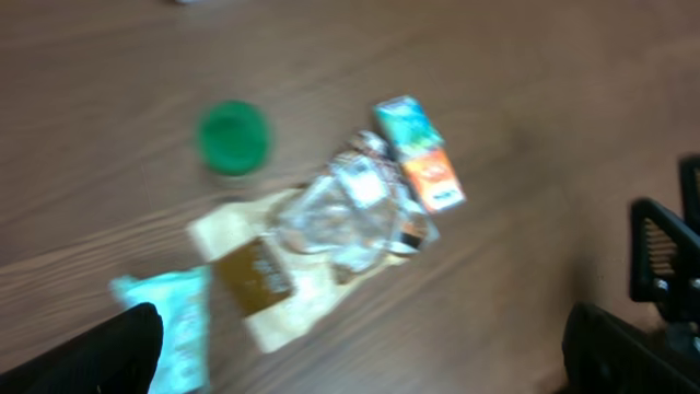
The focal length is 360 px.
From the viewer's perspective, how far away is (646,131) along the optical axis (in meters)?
0.53

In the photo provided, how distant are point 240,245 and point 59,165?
0.20m

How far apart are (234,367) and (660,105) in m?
0.70

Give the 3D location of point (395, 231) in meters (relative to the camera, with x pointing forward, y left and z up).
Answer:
(0.397, -0.049, -0.037)

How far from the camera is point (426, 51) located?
465 millimetres

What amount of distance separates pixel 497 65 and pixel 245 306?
44.6 cm

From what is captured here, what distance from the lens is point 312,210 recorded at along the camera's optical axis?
380 millimetres

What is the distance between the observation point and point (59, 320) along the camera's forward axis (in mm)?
333

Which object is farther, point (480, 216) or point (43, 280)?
point (480, 216)

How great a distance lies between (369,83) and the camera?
440mm

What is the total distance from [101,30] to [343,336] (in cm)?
42.4

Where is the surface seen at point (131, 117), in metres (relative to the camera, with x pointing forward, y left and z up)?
(0.374, 0.233, 0.085)

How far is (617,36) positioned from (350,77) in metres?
0.44

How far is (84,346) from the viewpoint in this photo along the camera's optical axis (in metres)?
0.07

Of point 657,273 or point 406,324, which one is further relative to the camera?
point 406,324

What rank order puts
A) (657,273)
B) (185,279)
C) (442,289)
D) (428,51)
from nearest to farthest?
(657,273) → (185,279) → (442,289) → (428,51)

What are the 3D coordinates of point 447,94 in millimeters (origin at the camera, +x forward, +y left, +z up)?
(464, -126, 135)

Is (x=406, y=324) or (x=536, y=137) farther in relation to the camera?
(x=536, y=137)

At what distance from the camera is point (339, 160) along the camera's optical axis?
15.51 inches

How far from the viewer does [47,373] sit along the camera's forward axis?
60 mm

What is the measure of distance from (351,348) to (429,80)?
1.119ft

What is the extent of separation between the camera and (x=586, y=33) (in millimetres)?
534

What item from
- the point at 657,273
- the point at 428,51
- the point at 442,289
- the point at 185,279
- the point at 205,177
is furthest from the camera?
the point at 428,51
